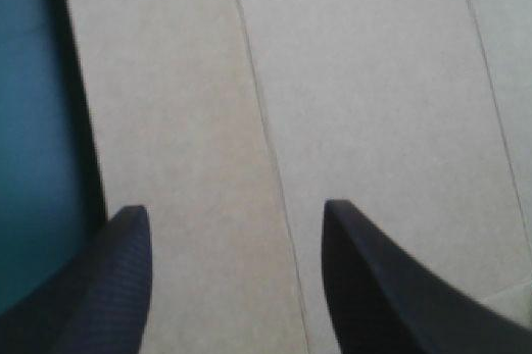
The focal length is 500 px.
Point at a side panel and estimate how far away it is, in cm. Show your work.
Position in the image: (196, 120)
Edge pixels: (97, 144), (259, 115)
Size in the image = sqrt((259 - 97)**2 + (144 - 115)**2) = 165 px
Real size ~ 8.4 cm
Depth = focal length * real size / size in the image = 500 * 8.4 / 165 = 25.5 cm
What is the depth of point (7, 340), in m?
0.07
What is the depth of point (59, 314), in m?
0.07
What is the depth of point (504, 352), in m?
0.06
